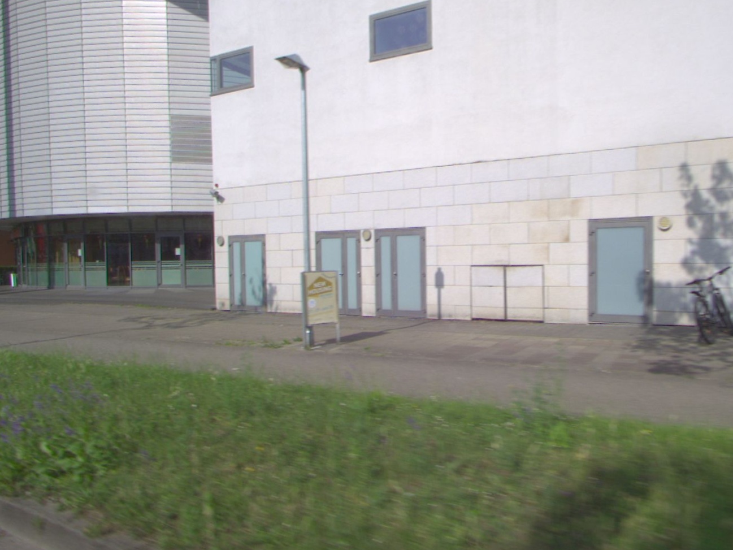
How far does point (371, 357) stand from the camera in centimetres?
850

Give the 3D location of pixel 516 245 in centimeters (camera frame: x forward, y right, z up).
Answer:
(1218, 339, 65)

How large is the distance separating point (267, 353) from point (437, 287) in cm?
524

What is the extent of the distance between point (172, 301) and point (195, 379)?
14.8m

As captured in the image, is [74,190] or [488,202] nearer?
[488,202]

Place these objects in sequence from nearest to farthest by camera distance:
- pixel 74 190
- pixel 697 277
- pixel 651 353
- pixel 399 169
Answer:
pixel 651 353
pixel 697 277
pixel 399 169
pixel 74 190

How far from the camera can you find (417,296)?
13729mm

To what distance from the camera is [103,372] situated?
6.34 metres

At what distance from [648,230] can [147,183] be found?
21.6 m

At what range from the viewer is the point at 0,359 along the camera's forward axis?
8440 mm

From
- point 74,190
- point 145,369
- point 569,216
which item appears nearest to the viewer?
point 145,369

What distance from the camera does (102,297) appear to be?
75.8 feet

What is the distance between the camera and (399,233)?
1394 centimetres

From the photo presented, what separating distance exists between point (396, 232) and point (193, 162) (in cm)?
1476

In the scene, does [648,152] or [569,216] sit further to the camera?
[569,216]

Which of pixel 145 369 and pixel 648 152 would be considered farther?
pixel 648 152

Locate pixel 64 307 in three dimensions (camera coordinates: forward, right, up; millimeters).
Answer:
(20196, -10114, -1065)

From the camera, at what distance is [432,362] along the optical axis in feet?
25.8

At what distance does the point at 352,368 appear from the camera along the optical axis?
766 centimetres

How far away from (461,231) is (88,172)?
1978 centimetres

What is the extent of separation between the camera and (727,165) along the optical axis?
9.77m

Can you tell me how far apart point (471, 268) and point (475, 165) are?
232 centimetres

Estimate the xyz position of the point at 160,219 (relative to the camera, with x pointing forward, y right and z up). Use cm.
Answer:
(2780, -965, 252)
